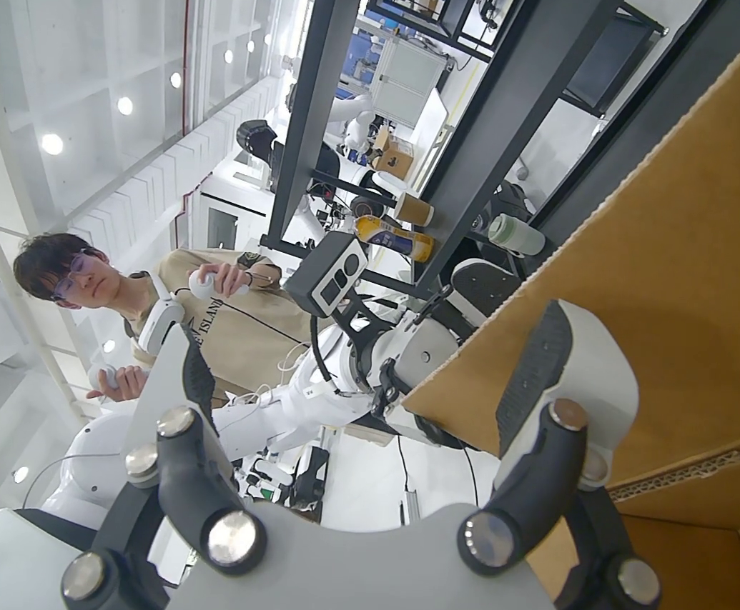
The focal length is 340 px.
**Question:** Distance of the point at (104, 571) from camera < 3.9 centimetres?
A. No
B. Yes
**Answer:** A

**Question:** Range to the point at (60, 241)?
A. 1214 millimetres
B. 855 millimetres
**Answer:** B

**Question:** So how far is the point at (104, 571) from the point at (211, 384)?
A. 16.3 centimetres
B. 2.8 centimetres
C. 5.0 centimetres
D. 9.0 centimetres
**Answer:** C

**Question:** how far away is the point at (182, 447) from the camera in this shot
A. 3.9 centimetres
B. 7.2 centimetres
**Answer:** B

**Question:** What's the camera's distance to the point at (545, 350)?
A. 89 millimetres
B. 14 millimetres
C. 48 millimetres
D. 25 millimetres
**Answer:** A

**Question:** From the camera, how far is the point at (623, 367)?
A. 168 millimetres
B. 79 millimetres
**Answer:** B

